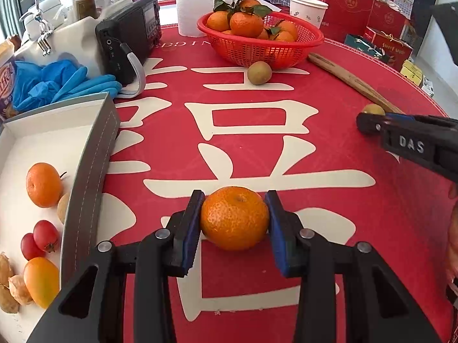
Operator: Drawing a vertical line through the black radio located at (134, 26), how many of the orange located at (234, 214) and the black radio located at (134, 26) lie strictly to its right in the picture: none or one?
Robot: one
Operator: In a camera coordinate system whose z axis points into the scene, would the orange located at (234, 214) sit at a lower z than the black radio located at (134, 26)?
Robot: yes
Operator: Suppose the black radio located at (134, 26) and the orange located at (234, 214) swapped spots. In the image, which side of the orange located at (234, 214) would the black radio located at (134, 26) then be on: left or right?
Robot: right
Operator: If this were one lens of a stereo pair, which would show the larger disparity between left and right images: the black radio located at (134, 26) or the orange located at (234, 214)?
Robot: the orange
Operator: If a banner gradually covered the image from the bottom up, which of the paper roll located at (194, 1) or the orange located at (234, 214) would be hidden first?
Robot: the orange
